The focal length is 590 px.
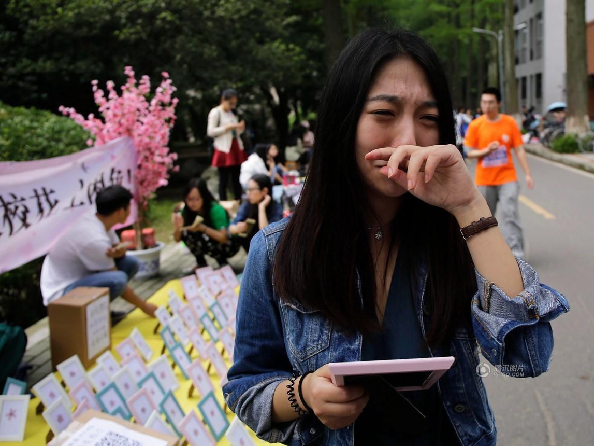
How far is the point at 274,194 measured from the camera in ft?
28.0

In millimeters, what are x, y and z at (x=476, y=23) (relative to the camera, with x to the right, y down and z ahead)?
(10625, -11837, 34743)

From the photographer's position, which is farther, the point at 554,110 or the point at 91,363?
the point at 554,110

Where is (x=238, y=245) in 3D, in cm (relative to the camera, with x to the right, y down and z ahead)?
(-68, 26, 694)

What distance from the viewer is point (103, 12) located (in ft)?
41.3

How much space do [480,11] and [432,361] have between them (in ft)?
110

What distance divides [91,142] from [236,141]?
2.70 meters

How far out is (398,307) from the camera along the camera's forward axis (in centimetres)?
137

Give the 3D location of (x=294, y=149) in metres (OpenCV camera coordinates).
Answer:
(-0.06, -2.20, 17.50)

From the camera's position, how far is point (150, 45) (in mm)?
13351

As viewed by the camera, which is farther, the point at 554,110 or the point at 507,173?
the point at 554,110

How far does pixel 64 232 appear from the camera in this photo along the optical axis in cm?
449

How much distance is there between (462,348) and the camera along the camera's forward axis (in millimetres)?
1355

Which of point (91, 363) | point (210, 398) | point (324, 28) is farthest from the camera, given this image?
point (324, 28)

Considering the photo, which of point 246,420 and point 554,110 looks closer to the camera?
point 246,420

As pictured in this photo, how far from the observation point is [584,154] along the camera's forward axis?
16743 mm

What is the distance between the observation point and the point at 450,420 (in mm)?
1329

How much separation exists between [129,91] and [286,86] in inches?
482

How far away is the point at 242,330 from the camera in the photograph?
1.40 meters

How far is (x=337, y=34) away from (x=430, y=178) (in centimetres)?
1772

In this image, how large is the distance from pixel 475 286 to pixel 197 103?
13981 mm

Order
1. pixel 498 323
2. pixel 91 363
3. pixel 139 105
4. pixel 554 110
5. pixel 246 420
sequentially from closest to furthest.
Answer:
1. pixel 498 323
2. pixel 246 420
3. pixel 91 363
4. pixel 139 105
5. pixel 554 110

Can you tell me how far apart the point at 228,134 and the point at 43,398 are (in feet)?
21.3
